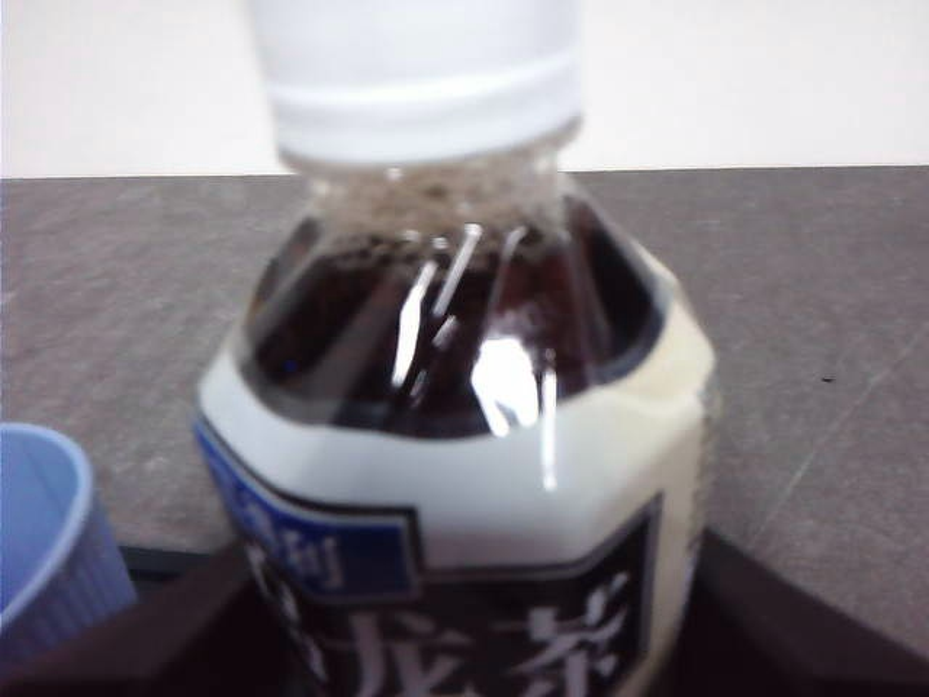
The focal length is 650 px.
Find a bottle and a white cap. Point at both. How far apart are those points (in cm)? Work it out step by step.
Bottle: pixel (453, 427), depth ≈ 4.6 cm
White cap: pixel (375, 80), depth ≈ 5.6 cm
Gap in the image plane ≈ 3.0 cm
Depth gap = 5.6 − 4.6 = 1.0 cm
Distance = √(gap in the image plane² + depth gap²) = √(3.0² + 1.0²) = 3.2 cm
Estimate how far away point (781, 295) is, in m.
0.381
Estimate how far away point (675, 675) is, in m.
0.090
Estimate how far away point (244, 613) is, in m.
0.082
